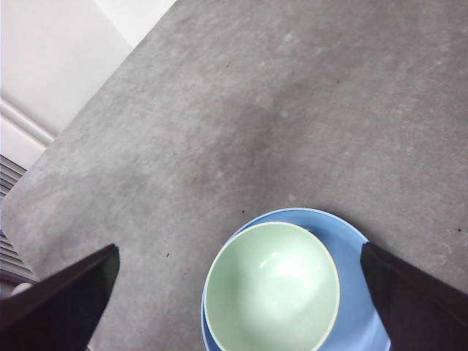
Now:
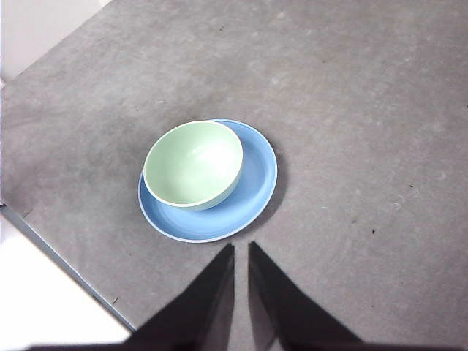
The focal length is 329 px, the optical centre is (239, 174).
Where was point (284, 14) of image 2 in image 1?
[291, 35]
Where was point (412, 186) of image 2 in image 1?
[460, 231]
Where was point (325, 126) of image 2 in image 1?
[342, 160]
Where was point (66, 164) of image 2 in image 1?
[86, 231]
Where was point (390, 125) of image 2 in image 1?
[425, 150]
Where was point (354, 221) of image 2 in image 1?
hidden
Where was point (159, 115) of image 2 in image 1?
[169, 169]
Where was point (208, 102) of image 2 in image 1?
[216, 147]
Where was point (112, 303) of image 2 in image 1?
out of view
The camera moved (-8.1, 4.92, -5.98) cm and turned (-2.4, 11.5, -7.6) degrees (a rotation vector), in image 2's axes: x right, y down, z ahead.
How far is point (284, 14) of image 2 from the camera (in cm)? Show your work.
In image 1: (291, 35)
Lens distortion: small
With the camera's turn undone = (291, 35) rotated by (2.4, -11.5, 7.6) degrees = (244, 25)
Shift in x = 244 − 284 = -40 px
Pixels from centre = 244 − 239 = 5 px
Depth = (focal length × move right − pixels from centre × move ahead) ÷ shift = (329 × (-8.1) − 5 × (-5.98)) ÷ (-40) = (-2664.9 − (-29.9)) ÷ (-40) = -2635 ÷ (-40) = 65.9 cm
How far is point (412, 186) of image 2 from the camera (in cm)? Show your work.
In image 1: (460, 231)
Lens distortion: small
With the camera's turn undone = (460, 231) rotated by (2.4, -11.5, 7.6) degrees = (366, 233)
Shift in y = 233 − 186 = 47 px
Pixels from centre = 233 − 174 = 59 px
Depth = (focal length × move down − pixels from centre × move ahead) ÷ shift = (329 × 4.92 − 59 × (-5.98)) ÷ 47 = (1618.68 − (-352.82)) ÷ 47 = 1971.5 ÷ 47 = 41.9 cm
